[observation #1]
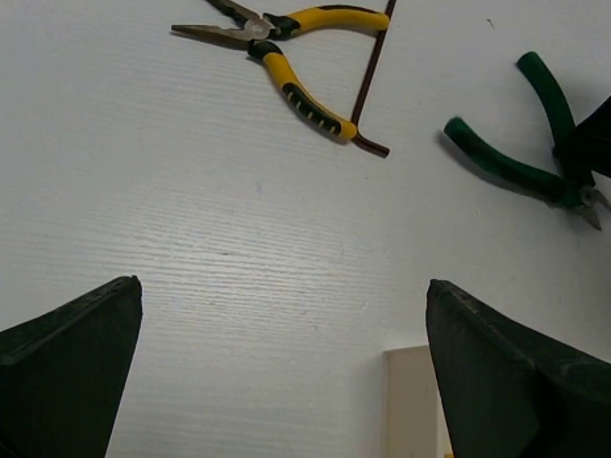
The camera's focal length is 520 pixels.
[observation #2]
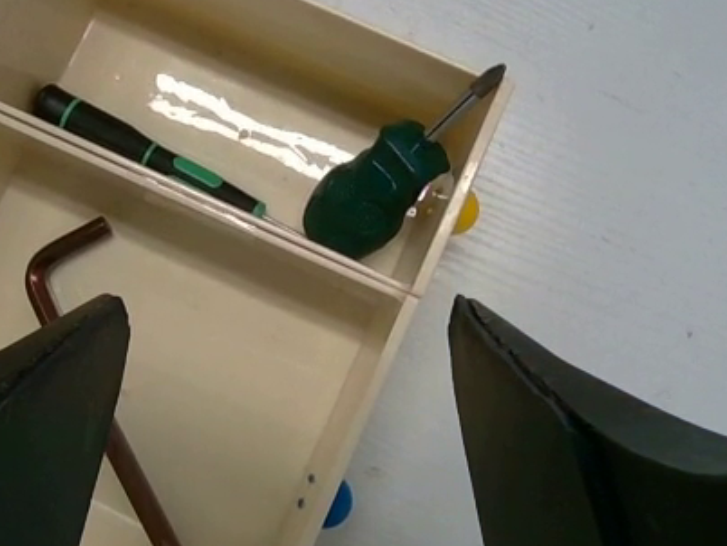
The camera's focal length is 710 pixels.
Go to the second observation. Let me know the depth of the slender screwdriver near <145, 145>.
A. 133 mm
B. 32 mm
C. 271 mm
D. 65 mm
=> C
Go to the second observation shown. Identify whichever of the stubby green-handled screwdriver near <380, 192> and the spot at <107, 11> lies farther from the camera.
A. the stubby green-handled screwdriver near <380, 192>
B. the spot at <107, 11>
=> B
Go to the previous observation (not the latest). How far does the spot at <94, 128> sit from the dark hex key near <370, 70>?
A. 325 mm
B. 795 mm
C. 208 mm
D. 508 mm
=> C
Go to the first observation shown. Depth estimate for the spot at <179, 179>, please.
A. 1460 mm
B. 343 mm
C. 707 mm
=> B
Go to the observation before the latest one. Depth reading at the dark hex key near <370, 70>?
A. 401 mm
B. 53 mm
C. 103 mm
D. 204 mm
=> A
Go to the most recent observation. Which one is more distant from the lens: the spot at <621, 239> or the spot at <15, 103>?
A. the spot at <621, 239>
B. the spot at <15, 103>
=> A
